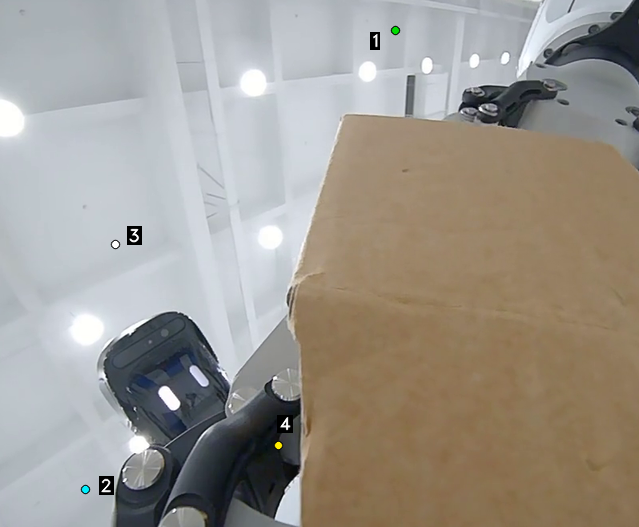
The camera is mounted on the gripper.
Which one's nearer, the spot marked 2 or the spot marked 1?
spot marked 2
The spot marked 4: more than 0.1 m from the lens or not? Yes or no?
no
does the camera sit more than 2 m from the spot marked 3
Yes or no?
yes
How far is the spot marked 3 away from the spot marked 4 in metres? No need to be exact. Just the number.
4.3
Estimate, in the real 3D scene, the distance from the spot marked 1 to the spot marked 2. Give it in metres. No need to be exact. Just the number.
6.5
